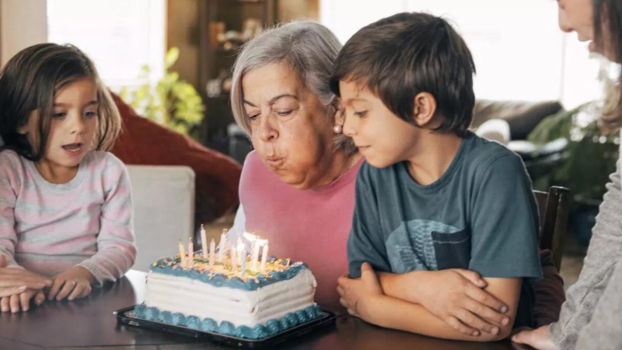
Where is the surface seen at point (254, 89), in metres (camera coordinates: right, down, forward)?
(-0.11, -0.17, 1.71)

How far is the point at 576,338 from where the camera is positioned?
1262mm

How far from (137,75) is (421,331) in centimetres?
677

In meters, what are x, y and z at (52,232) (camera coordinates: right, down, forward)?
(-0.58, 0.13, 1.92)

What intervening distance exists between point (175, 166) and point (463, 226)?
2.07 metres

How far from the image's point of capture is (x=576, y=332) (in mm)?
1257

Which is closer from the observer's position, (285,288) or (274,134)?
(285,288)

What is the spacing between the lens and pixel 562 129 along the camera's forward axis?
5848mm

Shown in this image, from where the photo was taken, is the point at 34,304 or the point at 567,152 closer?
the point at 34,304

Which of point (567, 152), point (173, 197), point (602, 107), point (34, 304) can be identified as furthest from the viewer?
point (567, 152)

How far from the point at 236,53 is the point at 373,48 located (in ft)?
2.22

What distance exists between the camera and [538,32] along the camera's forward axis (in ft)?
25.4

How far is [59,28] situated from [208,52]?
189cm

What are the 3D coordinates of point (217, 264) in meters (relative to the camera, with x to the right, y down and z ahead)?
(-0.16, 0.15, 1.44)

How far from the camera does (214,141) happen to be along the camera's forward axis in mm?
8797

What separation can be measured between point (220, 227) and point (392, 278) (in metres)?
5.35

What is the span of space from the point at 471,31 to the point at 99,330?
7251mm

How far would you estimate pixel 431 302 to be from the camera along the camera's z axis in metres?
1.38

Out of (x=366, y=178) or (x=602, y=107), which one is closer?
(x=602, y=107)

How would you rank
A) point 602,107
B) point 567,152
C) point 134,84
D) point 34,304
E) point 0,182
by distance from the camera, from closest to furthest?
point 602,107 < point 34,304 < point 0,182 < point 567,152 < point 134,84

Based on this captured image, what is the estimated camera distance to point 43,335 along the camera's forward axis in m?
1.35

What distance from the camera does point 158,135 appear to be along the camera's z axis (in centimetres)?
375

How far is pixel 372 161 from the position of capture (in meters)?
1.44
